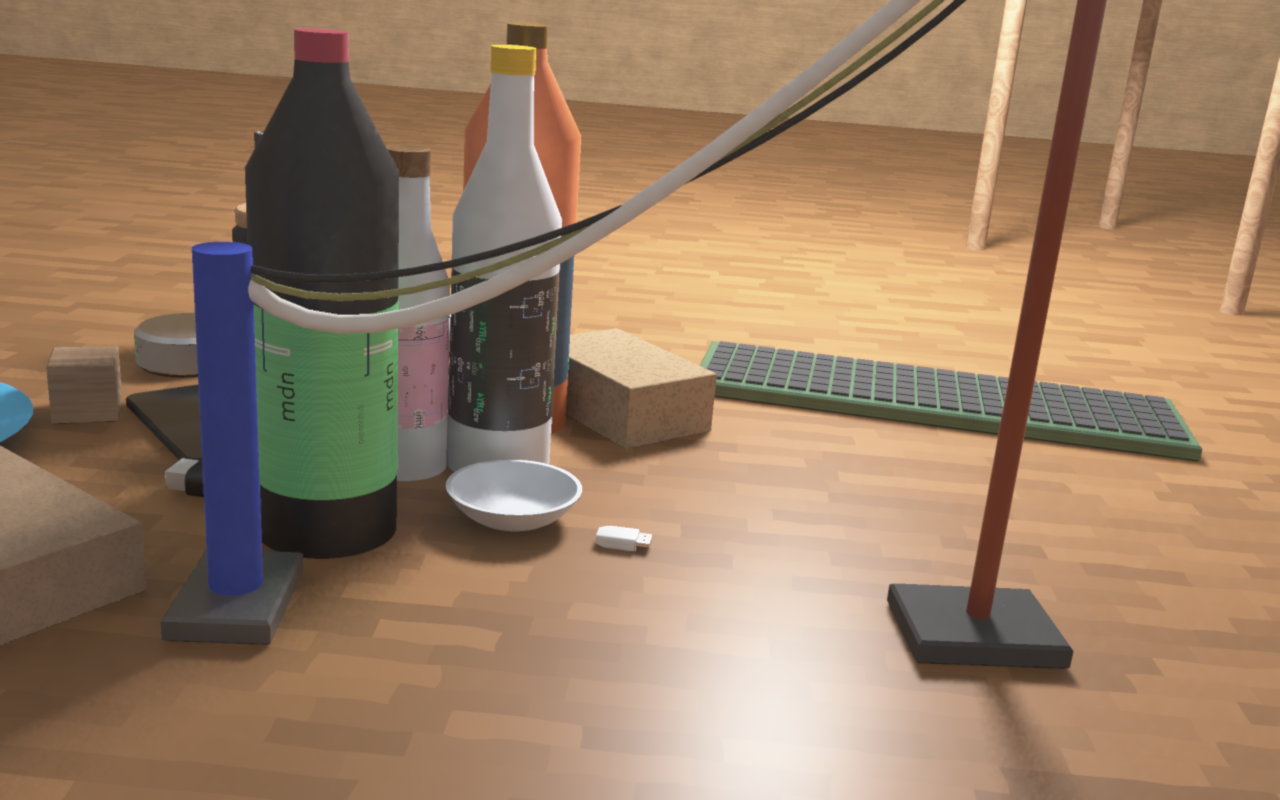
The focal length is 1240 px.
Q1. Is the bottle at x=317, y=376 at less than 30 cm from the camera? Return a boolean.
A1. false

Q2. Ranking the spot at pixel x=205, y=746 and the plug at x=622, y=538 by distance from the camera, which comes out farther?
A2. the plug at x=622, y=538

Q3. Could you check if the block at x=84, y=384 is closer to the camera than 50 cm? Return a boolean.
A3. false

